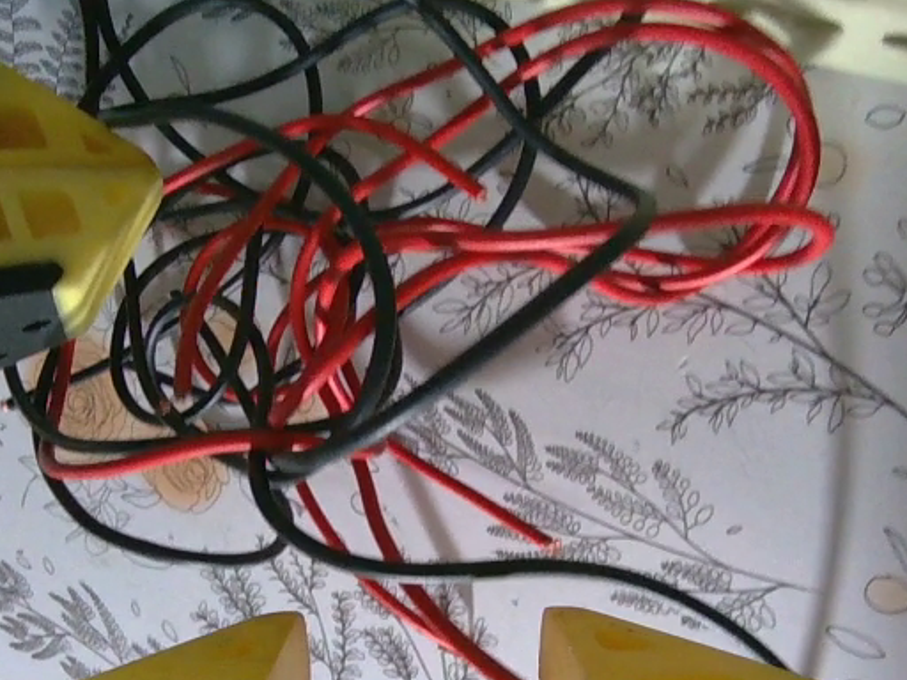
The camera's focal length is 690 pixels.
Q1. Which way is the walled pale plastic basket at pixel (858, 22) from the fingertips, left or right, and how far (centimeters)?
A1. right by 7.3 cm

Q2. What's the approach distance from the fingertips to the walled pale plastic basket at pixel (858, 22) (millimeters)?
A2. 58 mm

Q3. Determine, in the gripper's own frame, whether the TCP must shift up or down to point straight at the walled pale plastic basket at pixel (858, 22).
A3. up

